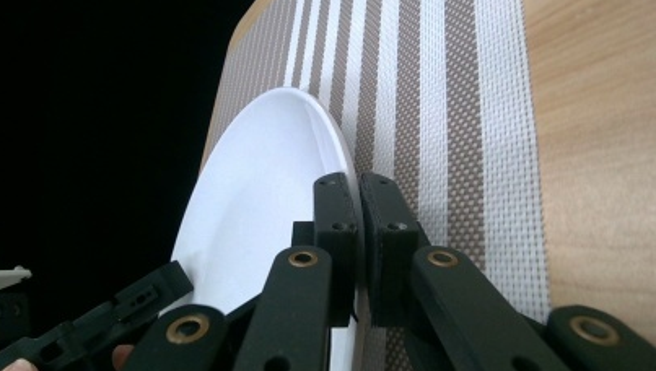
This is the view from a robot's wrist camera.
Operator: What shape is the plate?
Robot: Round, with a curved rim
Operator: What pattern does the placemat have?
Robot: It has brown and white stripes with a woven texture.
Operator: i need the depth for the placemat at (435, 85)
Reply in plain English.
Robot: Approximately 4.8 in.
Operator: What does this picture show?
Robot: A black gripper is closed around the edge of a white plate, with a striped placemat and a wooden surface behind it.
